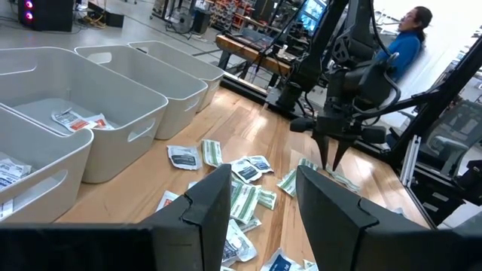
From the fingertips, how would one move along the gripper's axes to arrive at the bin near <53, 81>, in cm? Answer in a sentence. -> The move is 29.3 centimeters left, 1.1 centimeters up and 26.7 centimeters forward.
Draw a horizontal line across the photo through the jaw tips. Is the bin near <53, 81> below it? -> No.
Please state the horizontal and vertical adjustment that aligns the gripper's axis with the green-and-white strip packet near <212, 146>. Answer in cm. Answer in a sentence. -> To center the green-and-white strip packet near <212, 146> on the tool axis, the gripper moves 6.7 centimeters left and 10.9 centimeters down.
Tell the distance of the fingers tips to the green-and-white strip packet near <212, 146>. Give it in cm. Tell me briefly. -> Roughly 33.5 centimeters.
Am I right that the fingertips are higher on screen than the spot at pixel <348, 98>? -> No.
